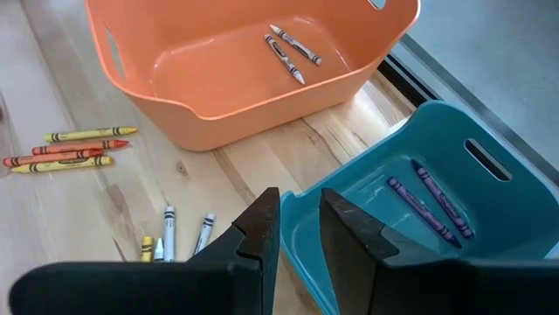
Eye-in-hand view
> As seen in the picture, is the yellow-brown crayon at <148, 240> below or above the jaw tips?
Below
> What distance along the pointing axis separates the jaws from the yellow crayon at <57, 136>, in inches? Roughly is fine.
7 inches
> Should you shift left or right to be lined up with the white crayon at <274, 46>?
Left
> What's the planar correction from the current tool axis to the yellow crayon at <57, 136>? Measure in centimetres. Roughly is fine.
24 centimetres to the left, 3 centimetres down
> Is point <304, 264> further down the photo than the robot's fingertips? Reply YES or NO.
YES
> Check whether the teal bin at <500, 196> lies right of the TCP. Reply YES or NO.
YES
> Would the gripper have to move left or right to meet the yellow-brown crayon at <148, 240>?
Left
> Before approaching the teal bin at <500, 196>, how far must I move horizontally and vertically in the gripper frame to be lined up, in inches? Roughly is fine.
7 inches to the right, 3 inches down
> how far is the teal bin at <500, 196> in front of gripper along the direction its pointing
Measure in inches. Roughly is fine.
5 inches
